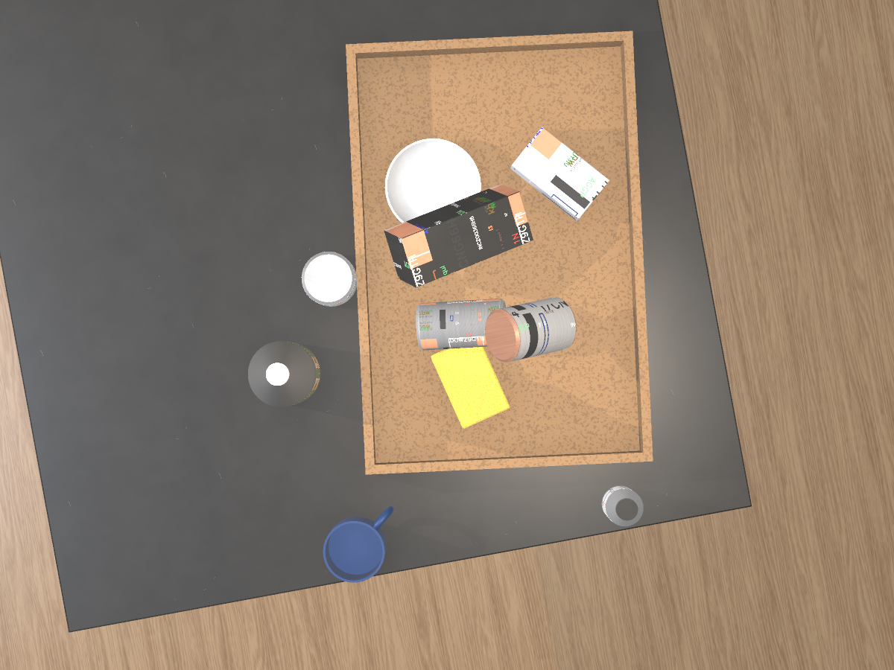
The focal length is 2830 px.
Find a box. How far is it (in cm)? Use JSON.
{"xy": [559, 173], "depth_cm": 393.8}
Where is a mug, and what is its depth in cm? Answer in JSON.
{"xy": [356, 548], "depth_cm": 400.4}
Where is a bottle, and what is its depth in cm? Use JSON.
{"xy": [622, 505], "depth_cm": 384.9}
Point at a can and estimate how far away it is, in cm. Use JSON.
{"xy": [454, 323], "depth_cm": 391.9}
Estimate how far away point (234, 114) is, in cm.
401.4
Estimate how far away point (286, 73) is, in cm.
401.5
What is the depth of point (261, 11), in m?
4.016
